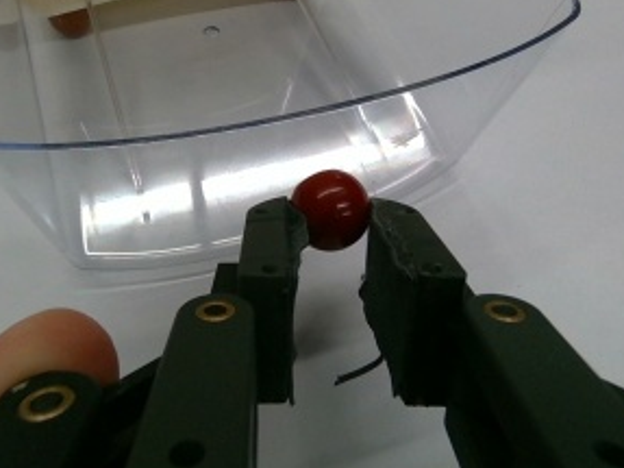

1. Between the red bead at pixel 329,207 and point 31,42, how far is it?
About 158 millimetres
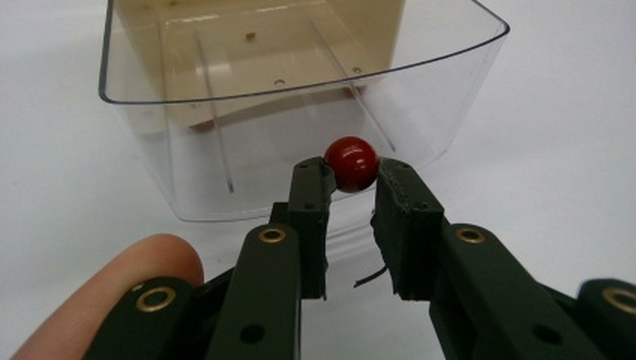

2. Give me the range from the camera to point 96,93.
About 207 millimetres
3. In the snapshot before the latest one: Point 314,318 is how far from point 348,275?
About 16 millimetres
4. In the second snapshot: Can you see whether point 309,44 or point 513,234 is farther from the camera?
Point 309,44
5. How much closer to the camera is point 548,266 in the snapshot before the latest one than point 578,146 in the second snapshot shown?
49 millimetres
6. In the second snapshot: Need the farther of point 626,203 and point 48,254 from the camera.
Point 626,203
